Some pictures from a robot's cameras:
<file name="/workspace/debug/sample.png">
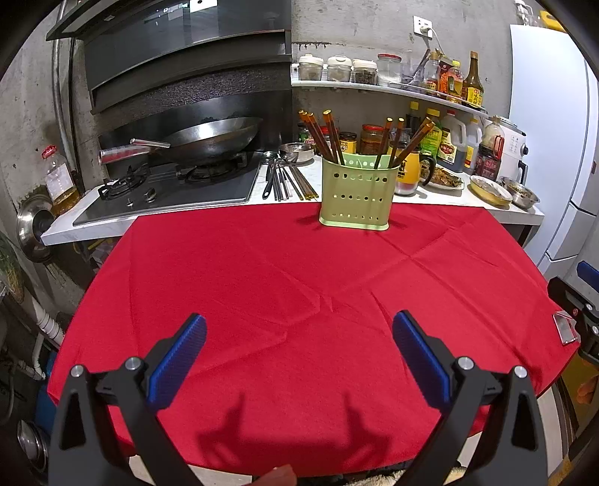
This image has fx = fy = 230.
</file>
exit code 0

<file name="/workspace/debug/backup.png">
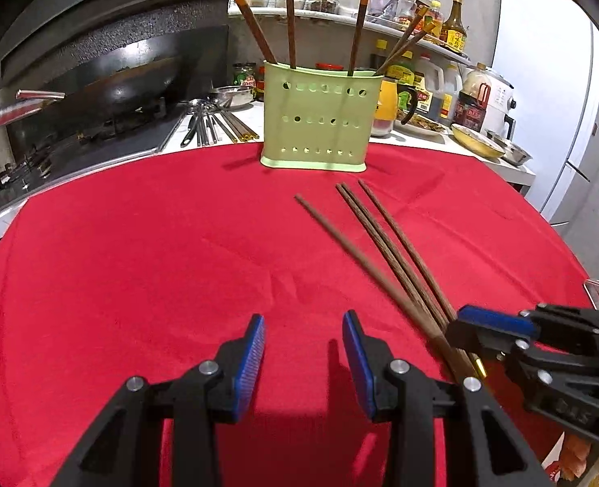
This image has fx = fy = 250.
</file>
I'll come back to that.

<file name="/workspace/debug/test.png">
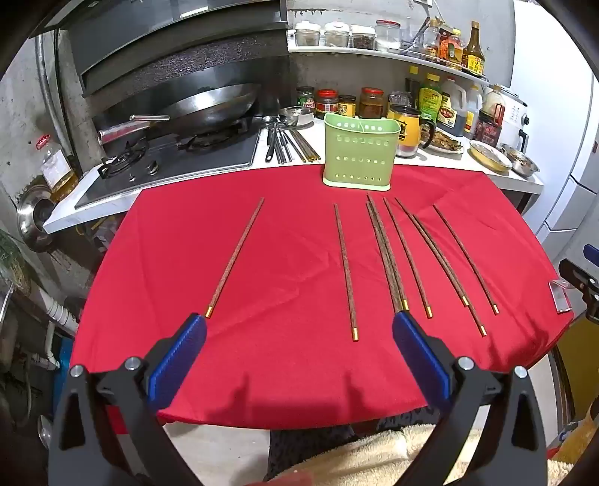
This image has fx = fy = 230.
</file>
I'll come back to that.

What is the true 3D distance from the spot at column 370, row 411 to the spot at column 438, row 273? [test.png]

Roughly 8.7 inches

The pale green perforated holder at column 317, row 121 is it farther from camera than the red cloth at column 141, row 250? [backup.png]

Yes

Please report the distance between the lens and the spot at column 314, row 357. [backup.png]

Roughly 5.4 inches

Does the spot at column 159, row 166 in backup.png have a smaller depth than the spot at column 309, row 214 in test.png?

Yes

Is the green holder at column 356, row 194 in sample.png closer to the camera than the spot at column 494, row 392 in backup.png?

No

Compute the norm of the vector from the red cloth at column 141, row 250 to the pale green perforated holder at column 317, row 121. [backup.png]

Roughly 9.1 inches

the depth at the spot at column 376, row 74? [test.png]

Roughly 25.3 inches

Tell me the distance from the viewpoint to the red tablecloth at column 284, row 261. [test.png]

Roughly 13.1 inches

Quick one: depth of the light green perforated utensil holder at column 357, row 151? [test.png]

Roughly 15.0 inches

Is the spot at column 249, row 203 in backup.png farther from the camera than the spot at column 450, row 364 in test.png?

Yes

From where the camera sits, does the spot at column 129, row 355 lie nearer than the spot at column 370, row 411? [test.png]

No

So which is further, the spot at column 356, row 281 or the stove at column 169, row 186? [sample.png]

The stove at column 169, row 186

